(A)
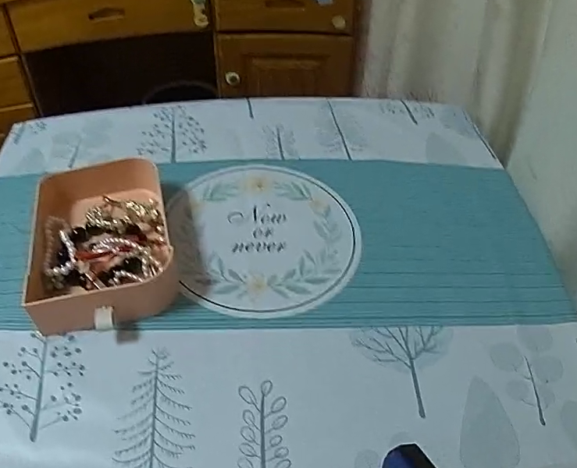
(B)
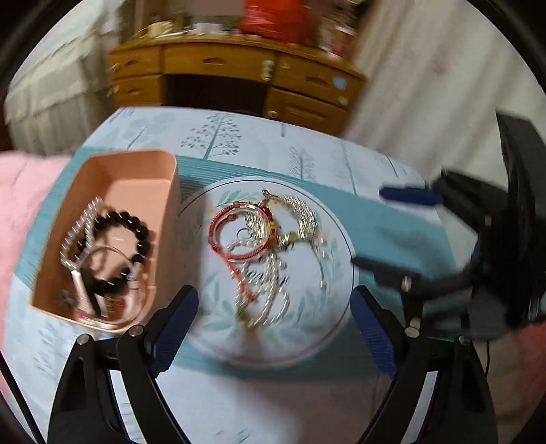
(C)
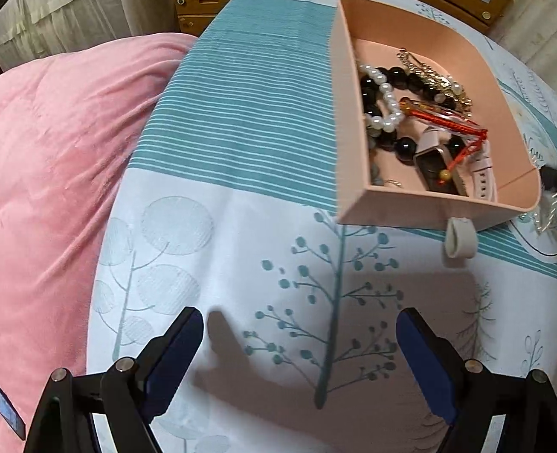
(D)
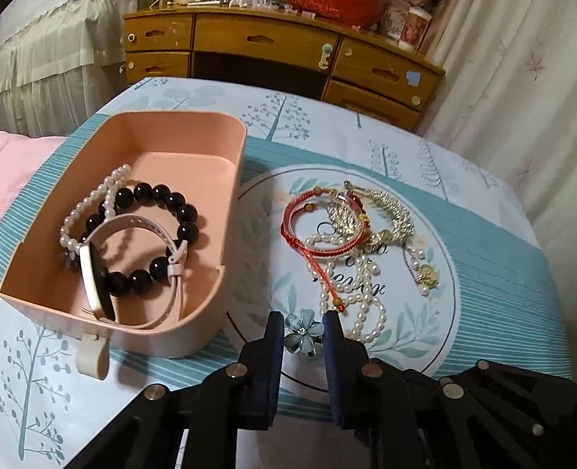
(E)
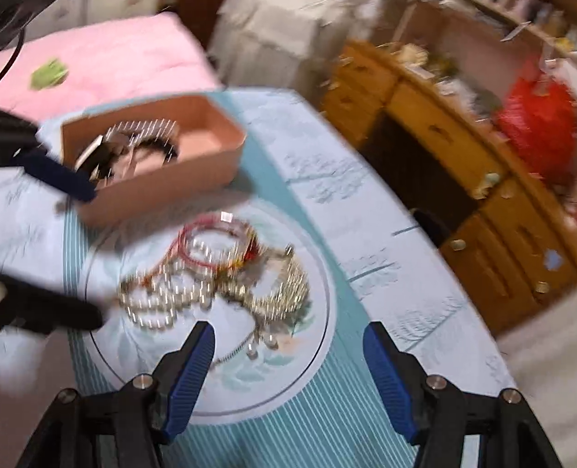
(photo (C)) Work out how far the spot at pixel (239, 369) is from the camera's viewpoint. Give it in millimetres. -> 118 mm
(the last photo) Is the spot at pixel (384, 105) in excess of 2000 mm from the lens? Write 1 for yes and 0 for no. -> 0
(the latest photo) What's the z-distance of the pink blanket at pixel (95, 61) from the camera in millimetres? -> 700 mm
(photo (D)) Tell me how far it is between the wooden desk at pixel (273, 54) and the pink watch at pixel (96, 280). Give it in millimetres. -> 874 mm
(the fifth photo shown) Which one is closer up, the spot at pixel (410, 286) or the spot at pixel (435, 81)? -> the spot at pixel (410, 286)
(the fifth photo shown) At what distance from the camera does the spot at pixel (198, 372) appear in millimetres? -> 90 mm
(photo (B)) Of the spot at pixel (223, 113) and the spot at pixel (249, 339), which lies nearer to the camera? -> the spot at pixel (249, 339)
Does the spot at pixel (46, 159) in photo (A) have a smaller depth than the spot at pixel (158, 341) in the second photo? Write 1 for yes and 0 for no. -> 0
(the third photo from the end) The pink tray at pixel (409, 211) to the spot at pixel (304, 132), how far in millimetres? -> 80 mm
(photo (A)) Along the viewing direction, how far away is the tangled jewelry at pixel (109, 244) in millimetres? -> 426 mm
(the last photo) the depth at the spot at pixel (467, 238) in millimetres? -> 725 mm
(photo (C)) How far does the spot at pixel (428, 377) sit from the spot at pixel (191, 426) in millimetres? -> 123 mm
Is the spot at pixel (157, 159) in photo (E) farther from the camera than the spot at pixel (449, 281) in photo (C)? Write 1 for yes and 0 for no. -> 1
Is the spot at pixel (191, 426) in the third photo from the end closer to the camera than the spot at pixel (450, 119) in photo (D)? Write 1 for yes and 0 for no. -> 1
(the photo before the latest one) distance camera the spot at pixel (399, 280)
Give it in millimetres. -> 185 mm
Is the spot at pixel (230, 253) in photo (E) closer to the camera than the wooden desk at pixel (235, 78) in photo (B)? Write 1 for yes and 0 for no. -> 1
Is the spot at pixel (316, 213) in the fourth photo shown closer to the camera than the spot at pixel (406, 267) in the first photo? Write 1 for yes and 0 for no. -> 1
